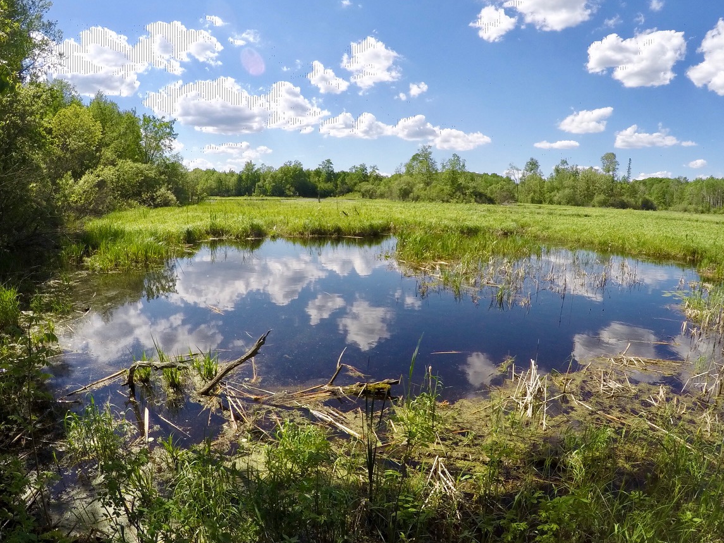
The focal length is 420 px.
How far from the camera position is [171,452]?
14.6ft

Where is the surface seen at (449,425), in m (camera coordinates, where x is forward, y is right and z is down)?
(5.59, 1.17, 2.01)

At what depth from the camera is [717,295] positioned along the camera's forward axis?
10.4 meters

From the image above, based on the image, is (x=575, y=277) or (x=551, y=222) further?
(x=551, y=222)

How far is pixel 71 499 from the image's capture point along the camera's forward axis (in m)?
4.16

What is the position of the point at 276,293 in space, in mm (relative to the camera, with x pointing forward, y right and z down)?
(12100, -2376, 594)

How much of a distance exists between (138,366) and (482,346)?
19.8 ft

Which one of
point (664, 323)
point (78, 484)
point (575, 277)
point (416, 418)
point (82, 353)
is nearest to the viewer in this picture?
point (78, 484)

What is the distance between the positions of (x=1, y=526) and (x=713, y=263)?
21.9 m

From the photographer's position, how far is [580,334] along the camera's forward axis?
30.3ft

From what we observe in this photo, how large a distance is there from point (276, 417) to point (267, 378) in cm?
132

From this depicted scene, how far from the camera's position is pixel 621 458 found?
15.7ft

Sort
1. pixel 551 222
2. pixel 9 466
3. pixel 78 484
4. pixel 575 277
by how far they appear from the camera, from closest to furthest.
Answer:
1. pixel 9 466
2. pixel 78 484
3. pixel 575 277
4. pixel 551 222

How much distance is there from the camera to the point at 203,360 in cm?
713

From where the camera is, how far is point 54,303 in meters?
9.82

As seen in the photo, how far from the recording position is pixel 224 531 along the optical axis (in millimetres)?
3298

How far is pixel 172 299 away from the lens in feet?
37.6

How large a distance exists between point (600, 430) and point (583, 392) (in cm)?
164

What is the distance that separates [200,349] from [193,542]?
495cm

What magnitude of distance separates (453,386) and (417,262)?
10115 millimetres

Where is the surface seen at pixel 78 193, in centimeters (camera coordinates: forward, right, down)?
(2123, -1362, -385)

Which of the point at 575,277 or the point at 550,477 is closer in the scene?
the point at 550,477
